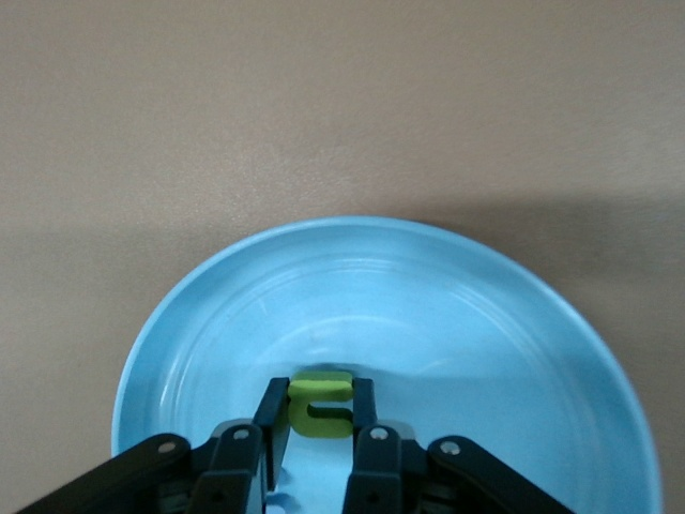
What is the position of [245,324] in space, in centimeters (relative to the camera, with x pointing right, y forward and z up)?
(-4.2, 17.2, -2.6)

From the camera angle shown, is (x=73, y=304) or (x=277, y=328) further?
(x=73, y=304)

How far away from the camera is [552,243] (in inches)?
6.08

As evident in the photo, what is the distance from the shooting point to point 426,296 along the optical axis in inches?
6.23

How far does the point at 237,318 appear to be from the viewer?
0.561ft

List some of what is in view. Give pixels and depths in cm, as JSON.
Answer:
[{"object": "light green letter", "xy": [321, 412], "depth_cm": 15.1}]

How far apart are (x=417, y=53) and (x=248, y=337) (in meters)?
0.131

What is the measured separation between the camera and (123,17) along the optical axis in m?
0.174

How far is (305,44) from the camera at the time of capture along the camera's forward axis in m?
0.163

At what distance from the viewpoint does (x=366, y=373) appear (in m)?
0.168

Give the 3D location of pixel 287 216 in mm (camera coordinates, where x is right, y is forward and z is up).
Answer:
(-24, 171, 18)

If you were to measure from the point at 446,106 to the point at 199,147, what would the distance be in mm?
102

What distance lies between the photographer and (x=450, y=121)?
0.513 ft

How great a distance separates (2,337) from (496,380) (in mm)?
232

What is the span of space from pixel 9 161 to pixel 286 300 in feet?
0.487

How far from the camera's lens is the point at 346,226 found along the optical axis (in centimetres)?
14.1

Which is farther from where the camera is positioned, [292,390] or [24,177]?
[24,177]

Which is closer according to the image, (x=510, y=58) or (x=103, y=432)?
(x=510, y=58)
